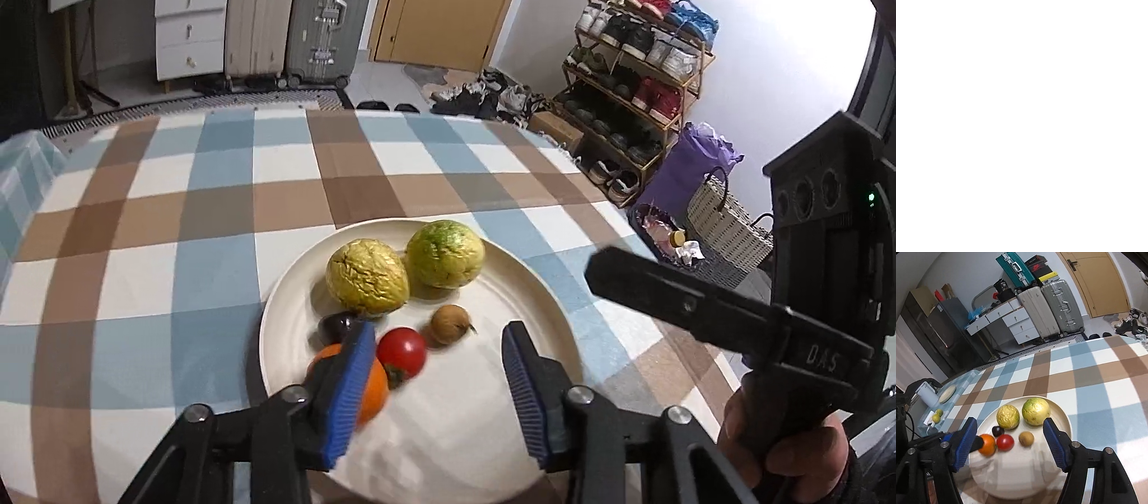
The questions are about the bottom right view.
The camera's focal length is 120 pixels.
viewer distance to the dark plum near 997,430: 23.3 cm.
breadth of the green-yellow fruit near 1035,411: 4.9 cm.
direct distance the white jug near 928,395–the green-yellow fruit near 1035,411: 110.5 cm.
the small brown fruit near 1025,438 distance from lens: 18.6 cm.
